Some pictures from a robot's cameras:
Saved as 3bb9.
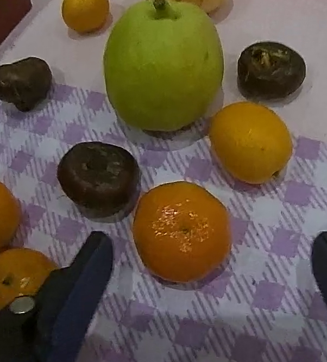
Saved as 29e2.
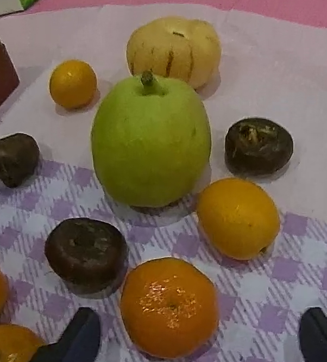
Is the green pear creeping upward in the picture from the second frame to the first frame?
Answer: yes
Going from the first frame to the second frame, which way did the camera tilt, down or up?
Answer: up
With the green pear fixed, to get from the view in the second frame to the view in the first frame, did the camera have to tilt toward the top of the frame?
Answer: no
